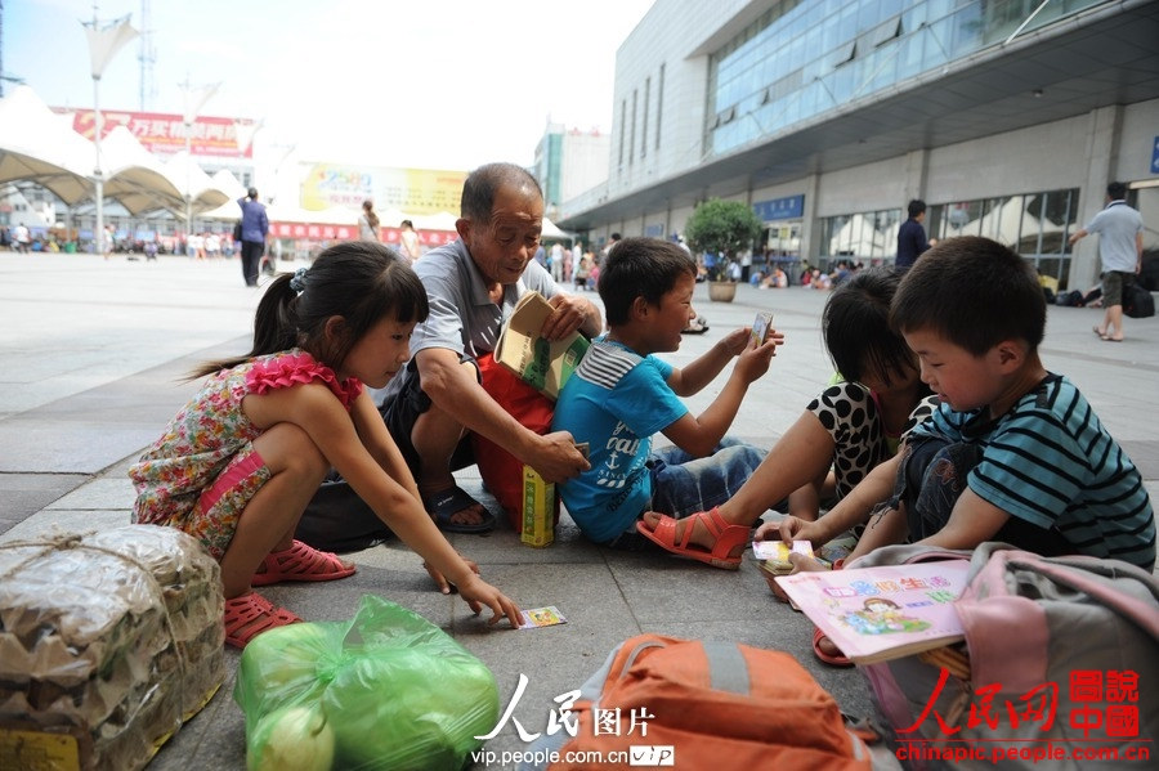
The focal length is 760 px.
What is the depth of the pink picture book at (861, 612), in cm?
126.0
